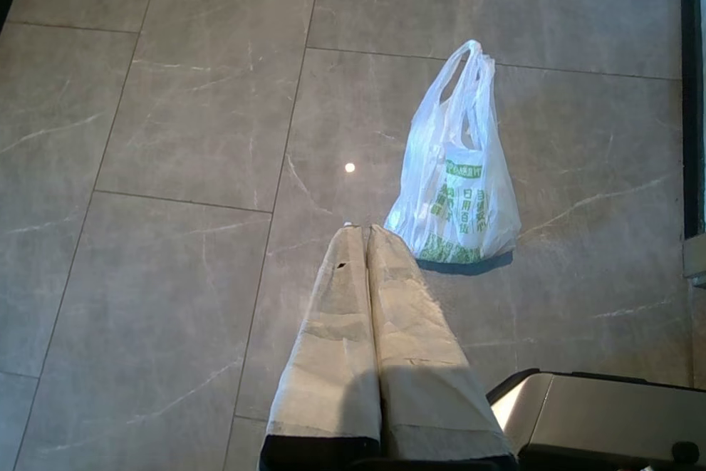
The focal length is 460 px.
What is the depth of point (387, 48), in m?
1.048
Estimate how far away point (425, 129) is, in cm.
81.5
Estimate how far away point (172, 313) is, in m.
0.929
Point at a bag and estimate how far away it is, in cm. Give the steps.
Position in the image: (454, 214)
Endpoints: (430, 88), (459, 263)
Apparent size = sqrt((459 - 430)^2 + (263 - 88)^2) = 177 px
Real size ≈ 31.9 cm
Depth = focal length * real size / apparent size = 460 * 31.9 / 177 = 82.9 cm
